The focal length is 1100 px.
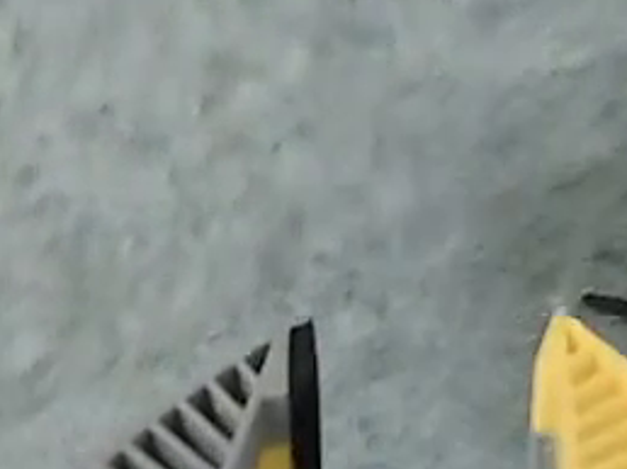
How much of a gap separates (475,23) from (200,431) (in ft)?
0.30

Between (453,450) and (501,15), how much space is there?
0.07 meters

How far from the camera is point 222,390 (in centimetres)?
11.6

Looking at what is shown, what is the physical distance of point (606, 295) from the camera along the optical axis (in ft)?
0.54

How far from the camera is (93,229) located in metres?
0.18

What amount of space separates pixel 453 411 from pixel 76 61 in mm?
85

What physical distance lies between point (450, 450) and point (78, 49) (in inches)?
3.55

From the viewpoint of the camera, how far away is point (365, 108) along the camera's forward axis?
0.18 meters

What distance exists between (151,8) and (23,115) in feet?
0.09

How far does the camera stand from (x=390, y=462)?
16.9 centimetres

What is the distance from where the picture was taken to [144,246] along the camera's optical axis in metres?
0.18

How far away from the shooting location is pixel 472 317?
169mm

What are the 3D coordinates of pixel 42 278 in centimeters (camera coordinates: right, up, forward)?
(-4.4, -0.7, 18.3)

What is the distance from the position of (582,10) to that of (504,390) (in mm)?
61

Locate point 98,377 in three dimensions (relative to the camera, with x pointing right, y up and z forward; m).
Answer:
(-0.034, -0.023, 0.179)

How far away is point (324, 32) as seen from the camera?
0.18m

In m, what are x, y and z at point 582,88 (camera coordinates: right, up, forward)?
(0.042, 0.023, 0.171)

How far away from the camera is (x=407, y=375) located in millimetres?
170
